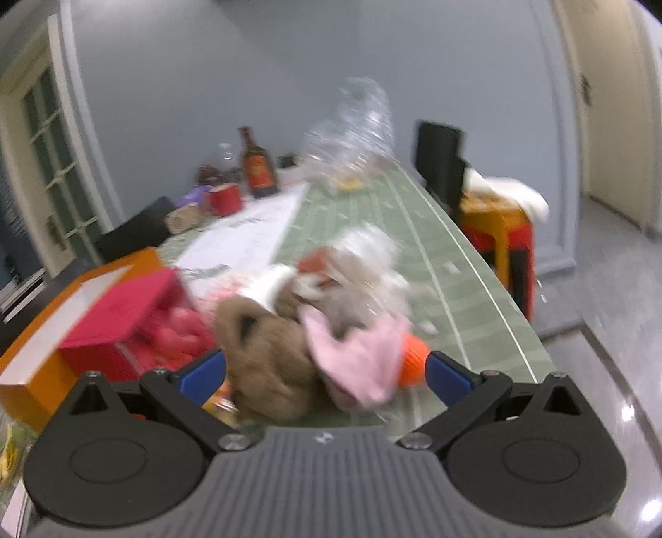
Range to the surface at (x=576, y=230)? 45.8 inches
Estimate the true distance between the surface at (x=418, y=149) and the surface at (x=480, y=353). 31.3 inches
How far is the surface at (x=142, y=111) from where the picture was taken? 39.3 inches
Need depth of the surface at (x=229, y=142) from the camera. 42.5 inches
